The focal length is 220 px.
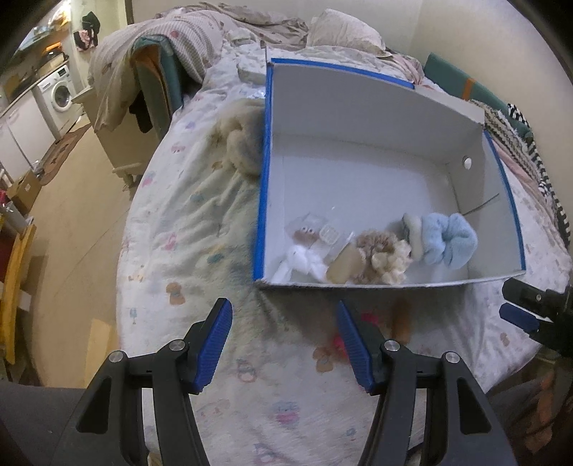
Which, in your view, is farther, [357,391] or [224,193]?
[224,193]

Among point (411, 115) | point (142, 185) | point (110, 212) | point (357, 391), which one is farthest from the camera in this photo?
point (110, 212)

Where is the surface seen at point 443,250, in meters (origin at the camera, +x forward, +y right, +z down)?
(0.222, 0.198, 0.008)

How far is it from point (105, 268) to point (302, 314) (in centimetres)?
92.6

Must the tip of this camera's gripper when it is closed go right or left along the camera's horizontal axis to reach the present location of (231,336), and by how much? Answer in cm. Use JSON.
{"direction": "left", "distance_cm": 5.3}

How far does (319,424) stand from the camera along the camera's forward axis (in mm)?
163

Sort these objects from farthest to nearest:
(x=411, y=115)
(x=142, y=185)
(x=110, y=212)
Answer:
1. (x=110, y=212)
2. (x=142, y=185)
3. (x=411, y=115)

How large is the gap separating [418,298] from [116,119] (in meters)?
0.795

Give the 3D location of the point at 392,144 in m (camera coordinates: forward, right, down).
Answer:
(0.300, 0.175, -0.159)

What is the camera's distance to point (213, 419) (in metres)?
0.157

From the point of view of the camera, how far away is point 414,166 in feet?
1.006

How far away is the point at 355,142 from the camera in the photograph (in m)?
0.307

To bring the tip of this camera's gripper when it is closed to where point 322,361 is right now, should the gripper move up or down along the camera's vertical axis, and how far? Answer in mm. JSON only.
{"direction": "down", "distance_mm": 86}

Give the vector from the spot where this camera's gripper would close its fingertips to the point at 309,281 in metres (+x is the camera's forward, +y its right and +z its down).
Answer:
(0.108, 0.028, 0.006)

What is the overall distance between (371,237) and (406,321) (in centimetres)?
11.3

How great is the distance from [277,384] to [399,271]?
0.171 metres

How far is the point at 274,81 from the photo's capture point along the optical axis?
0.664ft

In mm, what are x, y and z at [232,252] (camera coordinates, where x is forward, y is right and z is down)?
(248, -59, 10)

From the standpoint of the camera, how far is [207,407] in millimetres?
163

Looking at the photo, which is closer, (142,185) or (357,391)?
(357,391)

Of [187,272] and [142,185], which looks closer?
[187,272]

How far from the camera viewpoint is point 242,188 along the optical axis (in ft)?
0.976

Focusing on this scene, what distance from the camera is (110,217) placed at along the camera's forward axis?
2.695 feet

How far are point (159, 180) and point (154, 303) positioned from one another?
18.6 centimetres

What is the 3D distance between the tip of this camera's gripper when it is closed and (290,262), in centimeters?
10.2

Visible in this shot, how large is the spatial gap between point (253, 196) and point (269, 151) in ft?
0.434

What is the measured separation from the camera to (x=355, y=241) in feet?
0.867
